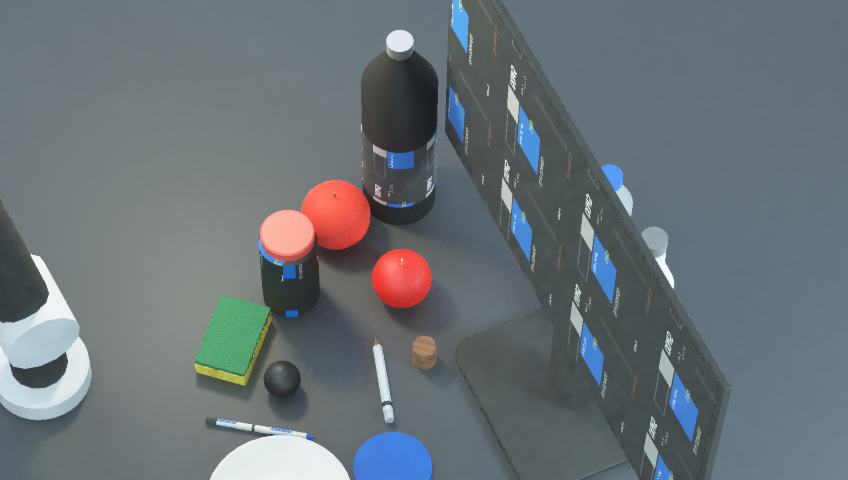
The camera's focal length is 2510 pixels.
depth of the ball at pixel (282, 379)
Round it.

2.9 meters.

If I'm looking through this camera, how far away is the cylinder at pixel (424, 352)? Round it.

2.9 meters.

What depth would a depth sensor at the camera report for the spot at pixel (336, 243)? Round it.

3.0 meters.

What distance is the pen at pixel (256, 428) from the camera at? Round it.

2.9 meters.

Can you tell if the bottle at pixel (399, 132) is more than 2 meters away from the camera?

Yes.

